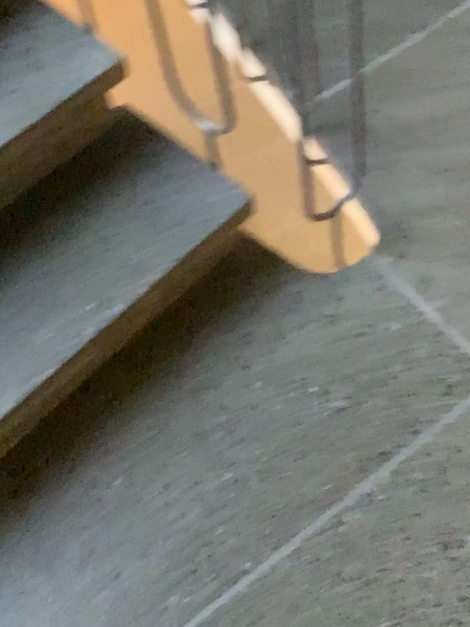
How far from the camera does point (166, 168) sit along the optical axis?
1629 mm

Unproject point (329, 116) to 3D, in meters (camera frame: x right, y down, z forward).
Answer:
(0.19, -0.40, 1.86)

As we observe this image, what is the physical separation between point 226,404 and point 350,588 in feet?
1.14

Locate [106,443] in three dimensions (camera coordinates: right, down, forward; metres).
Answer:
(-0.21, 0.21, 1.52)

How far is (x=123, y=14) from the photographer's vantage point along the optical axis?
210 centimetres

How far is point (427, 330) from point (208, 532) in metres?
0.48

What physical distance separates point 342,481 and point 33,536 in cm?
48

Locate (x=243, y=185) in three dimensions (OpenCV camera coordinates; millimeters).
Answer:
(14, -225, 1603)

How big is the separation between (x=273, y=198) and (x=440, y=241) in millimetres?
312

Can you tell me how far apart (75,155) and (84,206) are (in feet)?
0.41

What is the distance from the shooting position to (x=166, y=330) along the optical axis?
1604 mm

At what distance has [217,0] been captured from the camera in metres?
1.84

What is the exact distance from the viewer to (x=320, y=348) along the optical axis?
5.08 feet

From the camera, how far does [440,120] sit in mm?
1772

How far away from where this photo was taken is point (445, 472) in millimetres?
1413

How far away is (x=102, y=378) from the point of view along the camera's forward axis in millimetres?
1568

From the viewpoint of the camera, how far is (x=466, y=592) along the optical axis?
1.32 m
